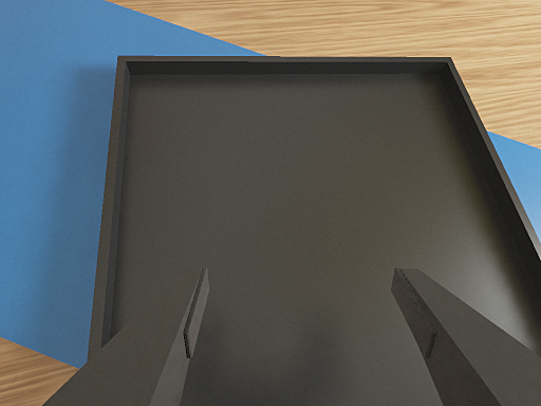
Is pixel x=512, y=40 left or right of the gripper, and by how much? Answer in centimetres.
right: 19.0 centimetres

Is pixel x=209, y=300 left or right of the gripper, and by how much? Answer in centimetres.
left: 3.9 centimetres

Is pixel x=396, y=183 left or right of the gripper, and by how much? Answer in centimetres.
right: 6.4 centimetres

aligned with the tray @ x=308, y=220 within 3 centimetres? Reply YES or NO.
YES

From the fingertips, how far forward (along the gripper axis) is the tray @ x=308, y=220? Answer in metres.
0.067 metres

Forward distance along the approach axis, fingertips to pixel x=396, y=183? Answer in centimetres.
9.1 centimetres

